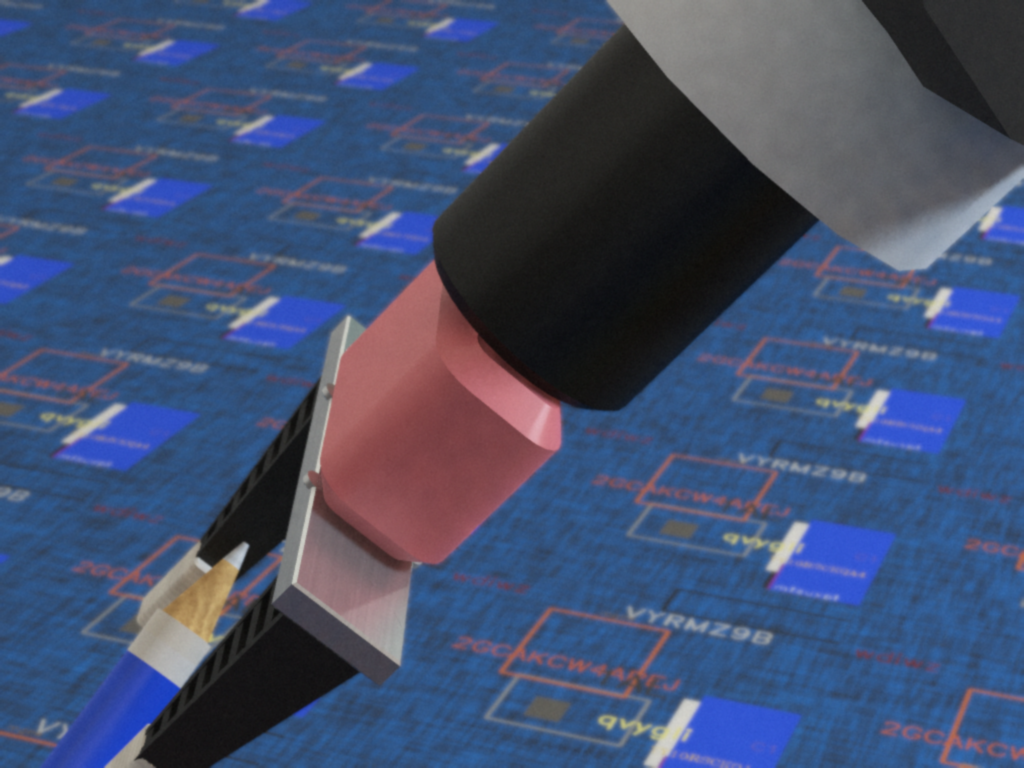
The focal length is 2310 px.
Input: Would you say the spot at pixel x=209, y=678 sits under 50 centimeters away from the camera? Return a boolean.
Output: True
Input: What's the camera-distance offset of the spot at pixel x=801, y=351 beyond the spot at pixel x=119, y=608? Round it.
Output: About 39 centimeters further away.
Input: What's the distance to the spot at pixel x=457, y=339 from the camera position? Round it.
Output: Depth: 38 centimeters.
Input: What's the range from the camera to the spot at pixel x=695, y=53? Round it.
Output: The spot at pixel x=695, y=53 sits about 34 centimeters away.
